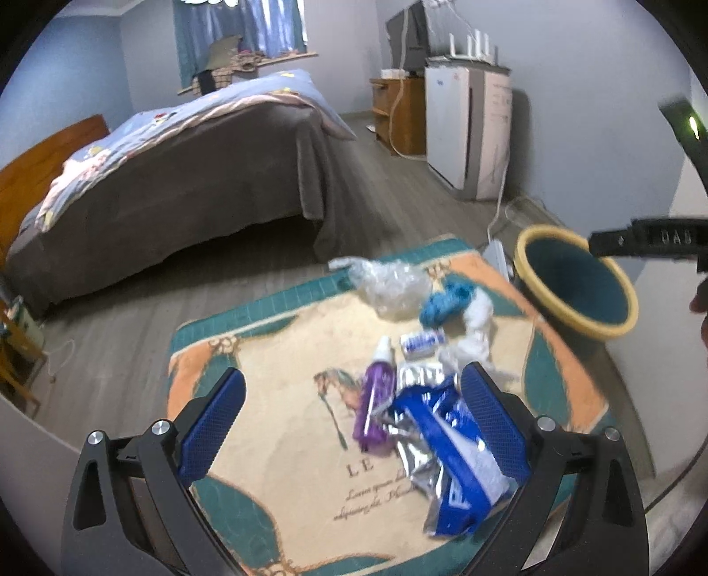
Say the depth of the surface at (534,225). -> approximately 889 mm
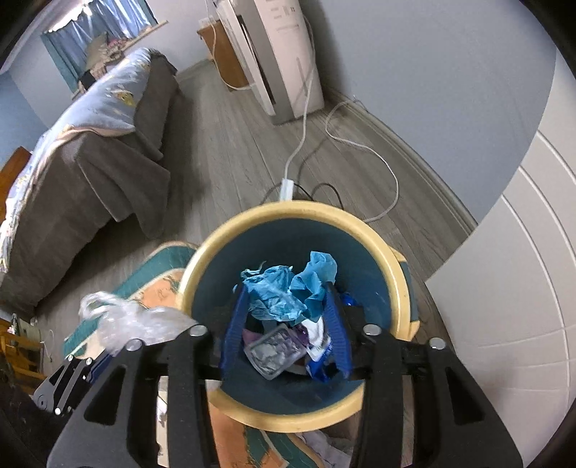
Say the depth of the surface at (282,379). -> approximately 316 mm
